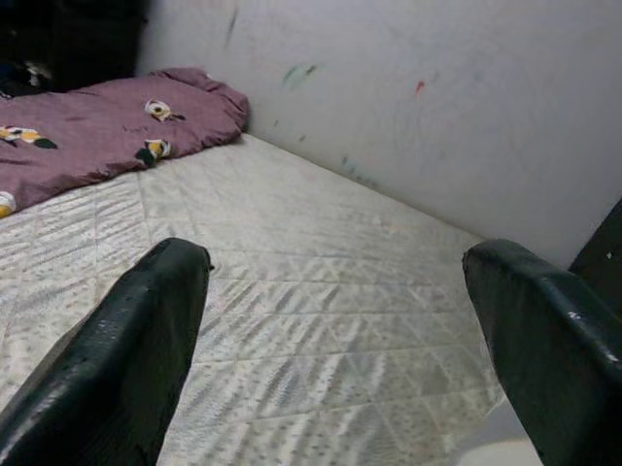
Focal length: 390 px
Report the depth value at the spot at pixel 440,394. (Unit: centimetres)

Depth: 67.9 centimetres.

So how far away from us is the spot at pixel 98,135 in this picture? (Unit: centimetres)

It's about 106.5 centimetres away.

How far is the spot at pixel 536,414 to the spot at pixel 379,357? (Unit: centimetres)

roughly 66.6 centimetres

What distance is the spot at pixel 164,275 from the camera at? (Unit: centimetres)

Close to 7.4 centimetres.

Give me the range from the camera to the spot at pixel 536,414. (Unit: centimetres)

7.4 centimetres or so.

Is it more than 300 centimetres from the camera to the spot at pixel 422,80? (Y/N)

N

